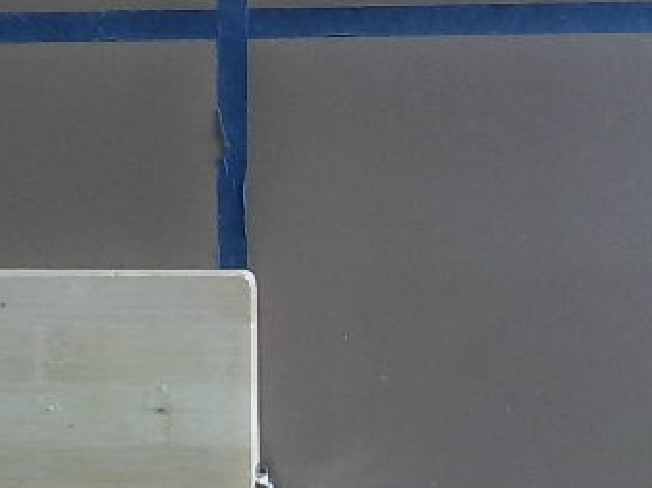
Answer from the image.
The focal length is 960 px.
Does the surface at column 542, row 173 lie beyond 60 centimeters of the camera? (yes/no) no
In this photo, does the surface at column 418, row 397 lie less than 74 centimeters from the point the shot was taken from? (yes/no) yes
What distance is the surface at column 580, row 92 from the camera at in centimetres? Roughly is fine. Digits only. 31
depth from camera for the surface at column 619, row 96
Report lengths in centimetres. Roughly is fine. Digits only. 31
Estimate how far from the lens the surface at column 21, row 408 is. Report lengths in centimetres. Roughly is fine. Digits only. 31
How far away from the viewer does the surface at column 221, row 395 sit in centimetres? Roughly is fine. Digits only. 31
